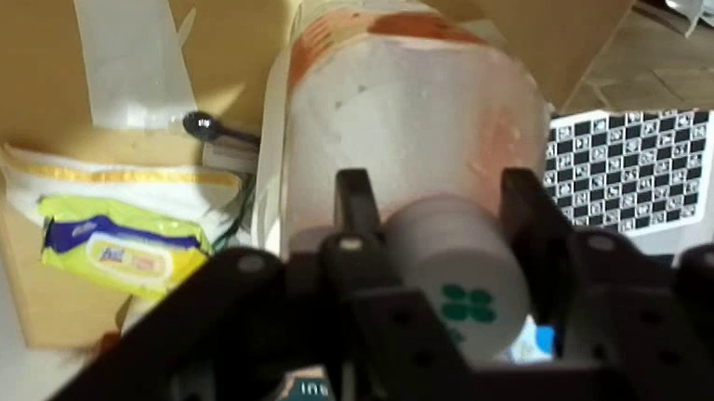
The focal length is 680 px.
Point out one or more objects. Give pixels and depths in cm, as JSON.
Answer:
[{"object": "checkered board", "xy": [629, 174], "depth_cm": 82.0}, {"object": "bottle", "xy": [411, 105], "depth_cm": 17.8}]

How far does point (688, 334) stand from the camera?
0.10m

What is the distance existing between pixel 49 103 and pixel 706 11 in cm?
65.2

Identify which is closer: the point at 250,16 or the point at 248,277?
the point at 248,277

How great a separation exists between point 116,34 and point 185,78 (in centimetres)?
8.6

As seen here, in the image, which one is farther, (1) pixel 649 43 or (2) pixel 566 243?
(1) pixel 649 43

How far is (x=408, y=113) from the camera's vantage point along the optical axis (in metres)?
0.18

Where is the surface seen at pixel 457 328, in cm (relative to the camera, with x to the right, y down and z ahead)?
(2.1, 2.7, 14.7)

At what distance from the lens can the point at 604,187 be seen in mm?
824

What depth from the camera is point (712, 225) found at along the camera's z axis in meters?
0.89

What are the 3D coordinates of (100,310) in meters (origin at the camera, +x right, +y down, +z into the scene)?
(-0.347, 0.149, 0.916)

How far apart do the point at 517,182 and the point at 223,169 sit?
0.68 meters

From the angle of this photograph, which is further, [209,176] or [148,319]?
[209,176]

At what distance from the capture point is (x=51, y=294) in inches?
35.38

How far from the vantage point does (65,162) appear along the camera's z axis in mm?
776

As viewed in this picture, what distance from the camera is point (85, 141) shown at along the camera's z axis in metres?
0.78

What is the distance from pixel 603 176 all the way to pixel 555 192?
0.06 m

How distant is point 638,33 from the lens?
495 mm
